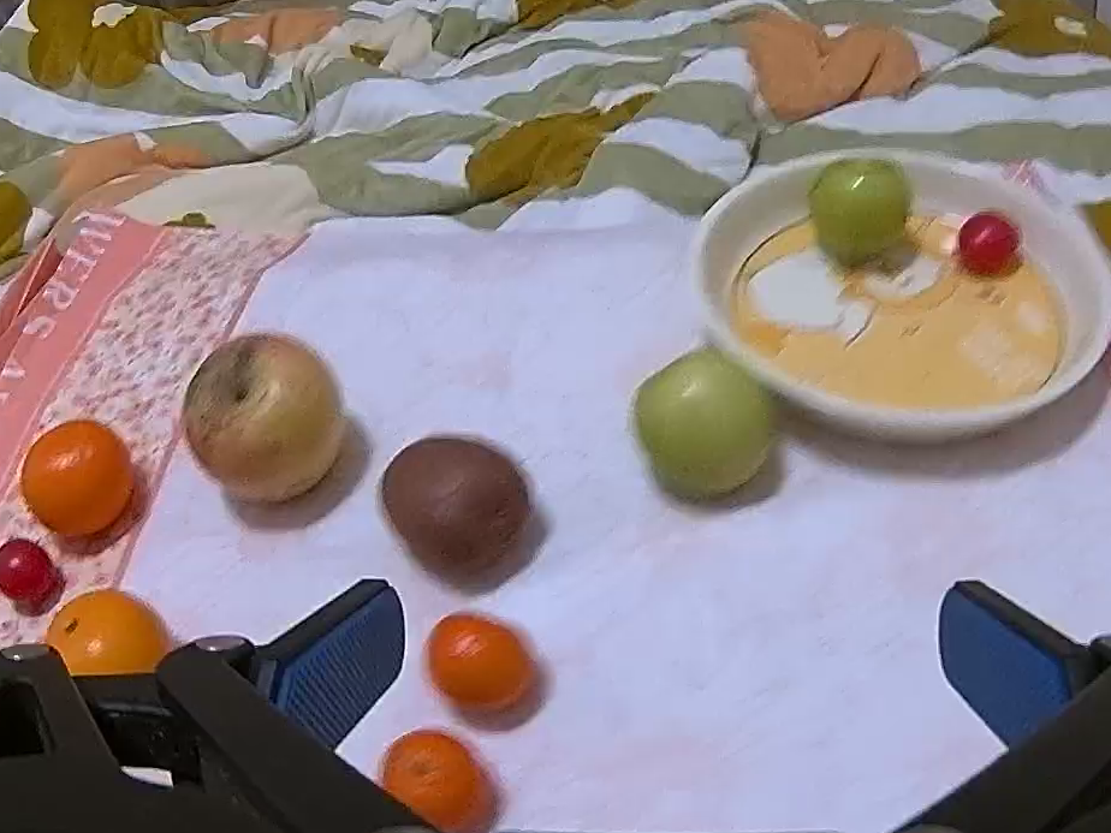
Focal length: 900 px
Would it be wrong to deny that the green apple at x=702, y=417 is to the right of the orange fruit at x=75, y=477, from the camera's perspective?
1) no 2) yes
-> 2
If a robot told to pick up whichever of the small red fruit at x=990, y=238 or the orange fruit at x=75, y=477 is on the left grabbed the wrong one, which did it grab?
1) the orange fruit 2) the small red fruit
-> 2
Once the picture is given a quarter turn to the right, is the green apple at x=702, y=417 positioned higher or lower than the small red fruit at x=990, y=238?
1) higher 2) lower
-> 1
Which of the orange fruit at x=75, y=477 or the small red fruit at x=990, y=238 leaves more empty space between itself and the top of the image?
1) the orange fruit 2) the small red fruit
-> 1
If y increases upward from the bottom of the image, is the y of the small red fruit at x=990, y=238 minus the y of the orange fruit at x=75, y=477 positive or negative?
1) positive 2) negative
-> 1
